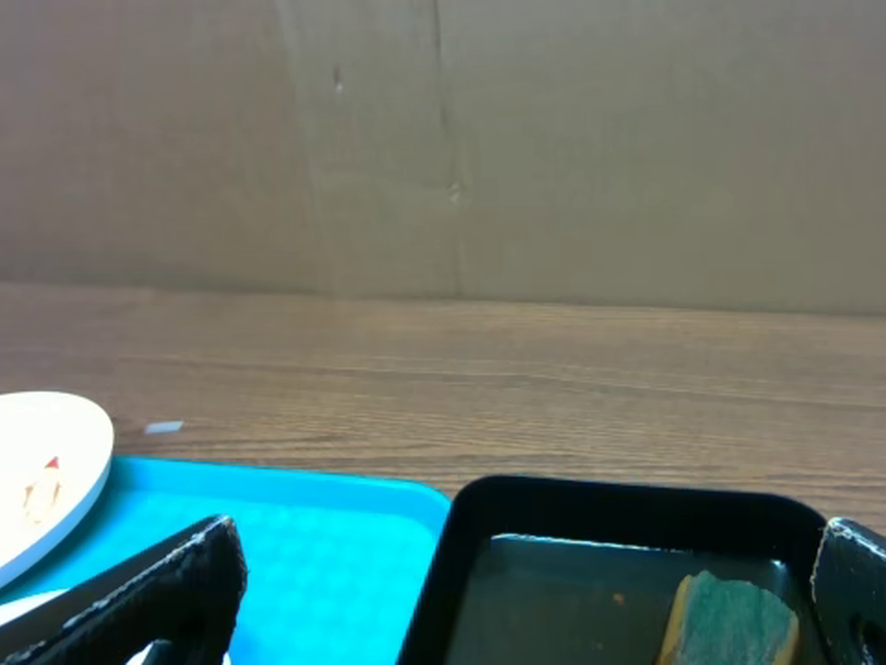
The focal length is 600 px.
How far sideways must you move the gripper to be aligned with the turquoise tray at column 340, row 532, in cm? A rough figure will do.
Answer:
11 left
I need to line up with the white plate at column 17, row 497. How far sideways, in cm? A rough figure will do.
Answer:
31 left
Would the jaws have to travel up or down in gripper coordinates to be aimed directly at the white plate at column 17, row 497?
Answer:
down
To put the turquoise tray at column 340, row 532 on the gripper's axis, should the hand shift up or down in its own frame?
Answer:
down
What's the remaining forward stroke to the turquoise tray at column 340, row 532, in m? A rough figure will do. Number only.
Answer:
0.20
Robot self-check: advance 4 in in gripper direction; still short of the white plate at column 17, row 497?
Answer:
Yes.
